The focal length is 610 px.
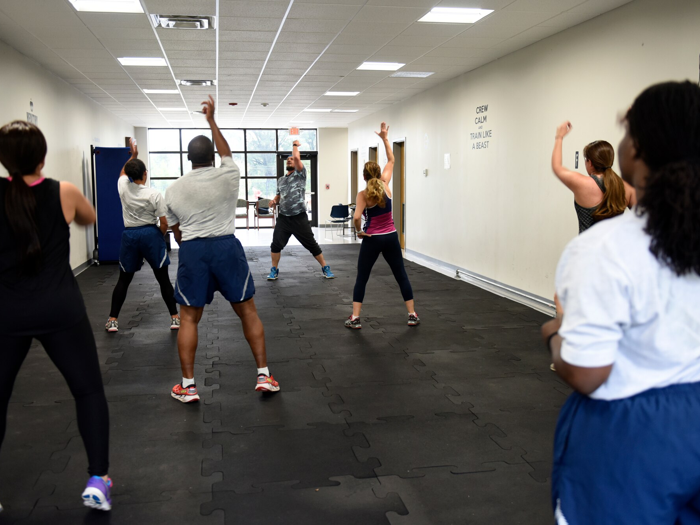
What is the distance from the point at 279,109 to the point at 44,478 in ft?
35.9

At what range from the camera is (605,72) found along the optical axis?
5.40 metres

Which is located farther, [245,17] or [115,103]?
[115,103]

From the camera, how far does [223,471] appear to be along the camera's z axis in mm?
2723

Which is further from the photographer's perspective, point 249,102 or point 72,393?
point 249,102

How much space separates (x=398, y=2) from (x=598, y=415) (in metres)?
4.63

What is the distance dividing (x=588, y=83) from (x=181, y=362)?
14.6 ft

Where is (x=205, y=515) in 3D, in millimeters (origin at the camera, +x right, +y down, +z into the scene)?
(-561, 981, 2352)

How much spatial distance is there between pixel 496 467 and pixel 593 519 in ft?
5.48

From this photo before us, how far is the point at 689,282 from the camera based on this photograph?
1122 millimetres

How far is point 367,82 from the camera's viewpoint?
9.31m

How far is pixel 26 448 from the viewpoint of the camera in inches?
115

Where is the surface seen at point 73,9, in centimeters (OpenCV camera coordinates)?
(-237, -217, 519)

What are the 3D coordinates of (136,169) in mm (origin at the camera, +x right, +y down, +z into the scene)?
(-1714, -749, 4869)

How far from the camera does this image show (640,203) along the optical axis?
1119 millimetres

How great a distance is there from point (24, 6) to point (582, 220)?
4.81 m

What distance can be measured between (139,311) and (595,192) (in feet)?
14.8

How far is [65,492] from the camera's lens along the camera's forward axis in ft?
8.25

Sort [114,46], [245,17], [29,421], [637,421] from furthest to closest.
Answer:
[114,46] > [245,17] > [29,421] > [637,421]

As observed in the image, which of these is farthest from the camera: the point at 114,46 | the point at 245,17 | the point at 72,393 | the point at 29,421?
the point at 114,46

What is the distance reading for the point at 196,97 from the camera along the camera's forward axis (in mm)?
10773

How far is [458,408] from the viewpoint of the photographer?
350 centimetres

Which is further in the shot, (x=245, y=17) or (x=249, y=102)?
(x=249, y=102)
